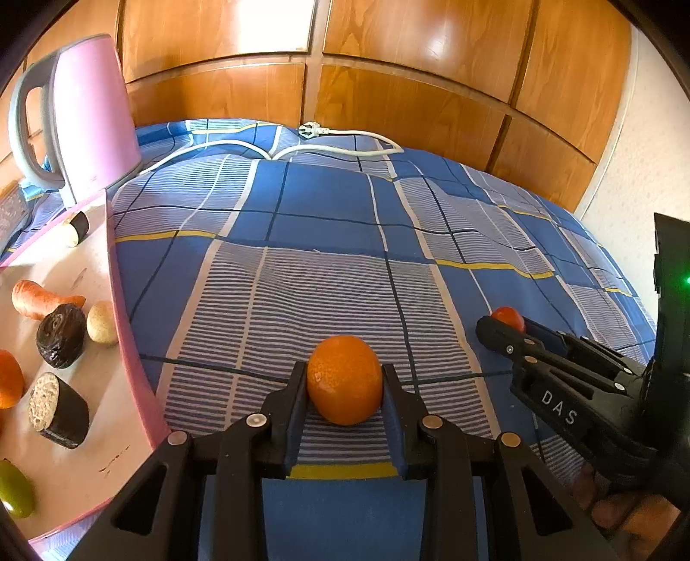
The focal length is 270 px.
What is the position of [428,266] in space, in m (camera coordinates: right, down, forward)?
(0.070, -0.028, 0.208)

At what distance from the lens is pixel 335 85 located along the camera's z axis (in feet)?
1.090

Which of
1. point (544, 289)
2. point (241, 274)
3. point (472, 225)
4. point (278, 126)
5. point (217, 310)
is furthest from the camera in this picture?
point (278, 126)

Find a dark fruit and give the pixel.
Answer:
(60, 334)

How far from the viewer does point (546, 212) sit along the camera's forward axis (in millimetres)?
379

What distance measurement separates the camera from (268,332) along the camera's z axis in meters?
0.140

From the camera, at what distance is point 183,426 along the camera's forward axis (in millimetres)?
96

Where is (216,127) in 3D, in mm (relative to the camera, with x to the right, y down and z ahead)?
(-214, -296, 342)

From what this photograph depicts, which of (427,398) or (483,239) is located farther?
(483,239)

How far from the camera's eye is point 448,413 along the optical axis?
0.398 ft

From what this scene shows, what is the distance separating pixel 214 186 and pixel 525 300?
0.329 m

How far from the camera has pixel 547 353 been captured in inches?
4.11

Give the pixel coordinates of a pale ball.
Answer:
(101, 322)

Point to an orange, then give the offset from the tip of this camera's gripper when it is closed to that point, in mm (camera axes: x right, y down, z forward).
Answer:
(345, 380), offset (1, -4, -31)

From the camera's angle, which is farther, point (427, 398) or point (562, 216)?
point (562, 216)

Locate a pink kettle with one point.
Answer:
(86, 116)

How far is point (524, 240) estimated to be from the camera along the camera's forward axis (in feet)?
0.906

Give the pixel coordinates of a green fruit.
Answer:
(15, 492)

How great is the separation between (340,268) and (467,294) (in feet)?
0.333

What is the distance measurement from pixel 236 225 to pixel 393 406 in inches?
7.33

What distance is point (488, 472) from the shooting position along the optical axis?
2.38 inches

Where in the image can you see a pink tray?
[129, 345]

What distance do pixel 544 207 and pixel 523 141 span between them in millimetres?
155
